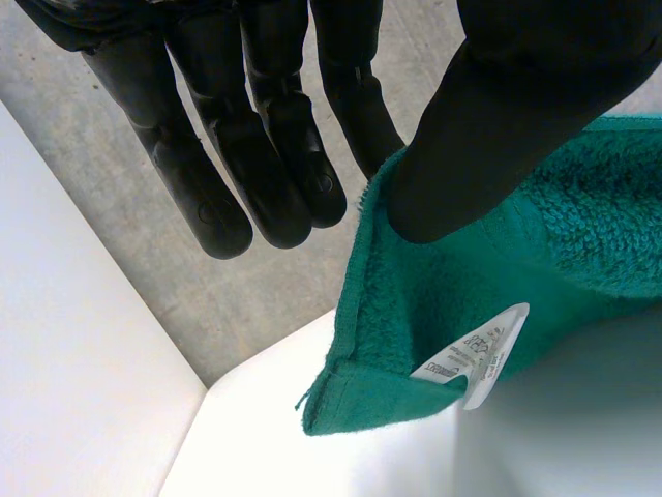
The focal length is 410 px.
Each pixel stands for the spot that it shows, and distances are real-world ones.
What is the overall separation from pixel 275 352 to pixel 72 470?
0.995ft

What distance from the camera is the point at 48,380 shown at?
0.386 m

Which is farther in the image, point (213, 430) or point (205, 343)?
point (205, 343)

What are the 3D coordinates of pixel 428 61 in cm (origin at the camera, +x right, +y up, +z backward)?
(14.4, 28.4, -60.3)

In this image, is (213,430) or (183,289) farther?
(183,289)

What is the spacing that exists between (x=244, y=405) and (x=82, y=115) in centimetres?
47.6

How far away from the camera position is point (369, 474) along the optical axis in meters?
0.301

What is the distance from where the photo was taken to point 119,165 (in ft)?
1.979

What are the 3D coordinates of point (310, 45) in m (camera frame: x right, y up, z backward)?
(-0.031, 0.301, -0.588)

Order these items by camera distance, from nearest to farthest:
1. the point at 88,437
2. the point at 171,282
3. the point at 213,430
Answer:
the point at 88,437
the point at 213,430
the point at 171,282

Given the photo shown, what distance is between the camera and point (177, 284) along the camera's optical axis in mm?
639

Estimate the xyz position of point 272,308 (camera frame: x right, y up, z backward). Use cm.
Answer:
(-9.6, -9.0, -65.4)

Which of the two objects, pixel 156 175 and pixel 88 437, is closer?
pixel 88 437

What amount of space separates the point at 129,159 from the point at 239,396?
38.1 cm

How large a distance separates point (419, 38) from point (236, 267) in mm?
442

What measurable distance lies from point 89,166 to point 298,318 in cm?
39.2

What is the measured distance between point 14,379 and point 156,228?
0.306 meters

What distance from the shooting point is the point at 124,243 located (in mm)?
624

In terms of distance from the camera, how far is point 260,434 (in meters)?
0.437

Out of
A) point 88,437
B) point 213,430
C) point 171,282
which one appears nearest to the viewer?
point 88,437

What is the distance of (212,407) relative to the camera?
1.853 ft

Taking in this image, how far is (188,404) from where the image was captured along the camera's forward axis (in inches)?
22.71

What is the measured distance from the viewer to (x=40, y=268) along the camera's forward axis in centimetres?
46.1
